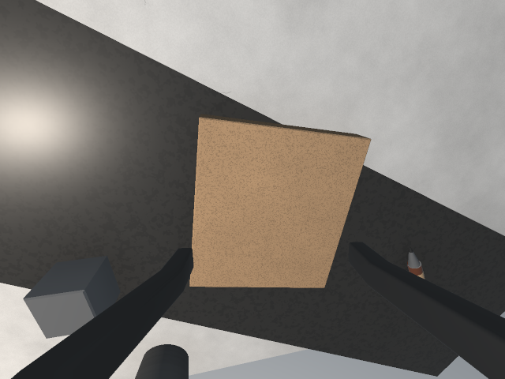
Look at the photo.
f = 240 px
side-to-side offset of the block @ column 72, row 295 from fingertips
Give it in cm. Positive means right.
=> -13.7
side-to-side offset of pixel column 122, row 50 from fingertips
Give it in cm. Count right as positive.
=> -9.2
side-to-side offset of pixel column 316, row 256 from fingertips
Give it in cm. Count right as positive.
=> 4.9
side-to-side offset of pixel column 391, row 95 from fingertips
Give it in cm. Positive means right.
=> 10.3
What's the forward offset of pixel column 316, row 256 from the fingertips along the tool axis, in cm?
=> 8.4
how far r the fingers from the box @ column 271, row 202
Give it in cm.
=> 7.0
